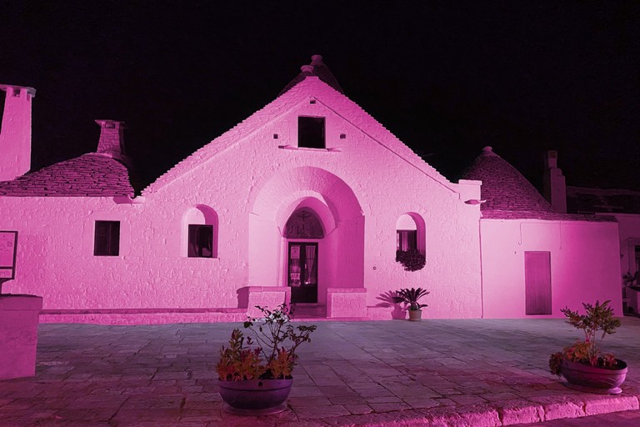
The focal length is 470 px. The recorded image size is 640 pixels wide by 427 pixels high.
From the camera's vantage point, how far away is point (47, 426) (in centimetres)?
497

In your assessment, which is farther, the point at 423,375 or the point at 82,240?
the point at 82,240

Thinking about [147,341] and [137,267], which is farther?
[137,267]

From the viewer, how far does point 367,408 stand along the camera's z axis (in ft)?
18.8

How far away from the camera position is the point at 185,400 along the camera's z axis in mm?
5961

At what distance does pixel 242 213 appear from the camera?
49.3 feet

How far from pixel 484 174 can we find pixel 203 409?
1794cm

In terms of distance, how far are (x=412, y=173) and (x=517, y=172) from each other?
827 centimetres

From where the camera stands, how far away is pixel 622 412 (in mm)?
6285

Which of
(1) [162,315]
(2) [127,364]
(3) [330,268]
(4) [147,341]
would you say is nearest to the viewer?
(2) [127,364]

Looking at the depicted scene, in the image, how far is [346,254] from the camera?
16.8 meters

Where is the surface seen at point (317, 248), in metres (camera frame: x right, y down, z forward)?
(-0.12, 1.44, 19.62)

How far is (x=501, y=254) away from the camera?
1636cm

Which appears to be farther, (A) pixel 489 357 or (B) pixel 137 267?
(B) pixel 137 267

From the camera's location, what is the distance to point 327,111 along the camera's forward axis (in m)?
16.2

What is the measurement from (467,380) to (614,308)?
1322 centimetres

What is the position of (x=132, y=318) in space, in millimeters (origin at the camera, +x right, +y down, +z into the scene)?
(-5339, 3008, 13414)

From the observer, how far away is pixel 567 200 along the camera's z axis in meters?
26.9

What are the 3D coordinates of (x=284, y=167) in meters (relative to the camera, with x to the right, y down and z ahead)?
(-1.17, -1.53, 15.57)

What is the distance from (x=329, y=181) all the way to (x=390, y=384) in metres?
10.2

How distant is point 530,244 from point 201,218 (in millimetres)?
11415

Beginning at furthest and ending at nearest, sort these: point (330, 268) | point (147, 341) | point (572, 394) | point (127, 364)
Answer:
point (330, 268)
point (147, 341)
point (127, 364)
point (572, 394)

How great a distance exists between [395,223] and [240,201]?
5.21 metres
